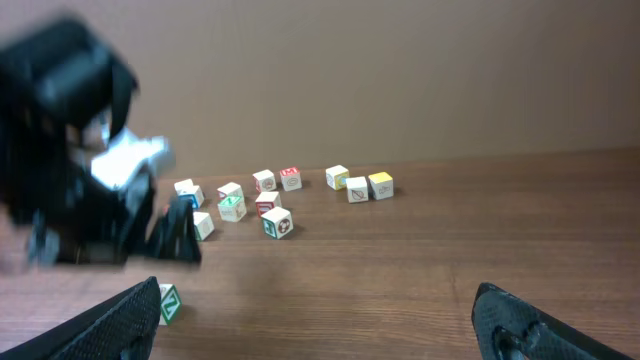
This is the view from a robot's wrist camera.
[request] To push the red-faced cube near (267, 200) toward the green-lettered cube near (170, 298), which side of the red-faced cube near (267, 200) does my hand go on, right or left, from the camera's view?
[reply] Right.
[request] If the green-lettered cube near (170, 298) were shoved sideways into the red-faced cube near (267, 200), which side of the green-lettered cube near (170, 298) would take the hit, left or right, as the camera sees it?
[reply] Right.
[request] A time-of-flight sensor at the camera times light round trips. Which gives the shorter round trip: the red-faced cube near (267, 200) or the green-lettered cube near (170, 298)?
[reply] The green-lettered cube.
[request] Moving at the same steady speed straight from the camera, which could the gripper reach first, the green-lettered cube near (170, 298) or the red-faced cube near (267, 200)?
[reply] The green-lettered cube.
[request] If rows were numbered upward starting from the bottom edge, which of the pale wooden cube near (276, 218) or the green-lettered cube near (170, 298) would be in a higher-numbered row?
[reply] The pale wooden cube.
